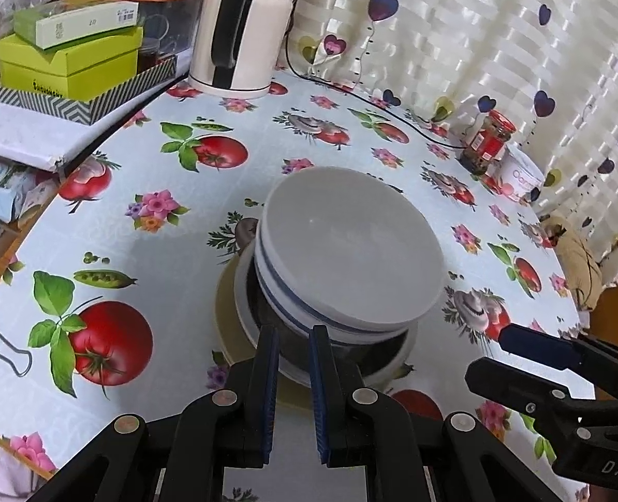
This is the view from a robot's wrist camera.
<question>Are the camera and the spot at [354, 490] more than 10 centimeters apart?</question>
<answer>Yes</answer>
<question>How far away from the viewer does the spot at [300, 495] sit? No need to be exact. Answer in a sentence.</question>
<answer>The spot at [300, 495] sits about 17 centimeters away.</answer>
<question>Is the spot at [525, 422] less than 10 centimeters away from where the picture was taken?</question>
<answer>No</answer>
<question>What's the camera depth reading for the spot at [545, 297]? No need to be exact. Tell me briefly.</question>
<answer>Roughly 41 centimeters.</answer>
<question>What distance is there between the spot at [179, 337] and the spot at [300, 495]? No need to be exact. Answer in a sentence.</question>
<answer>They're about 14 centimeters apart.</answer>
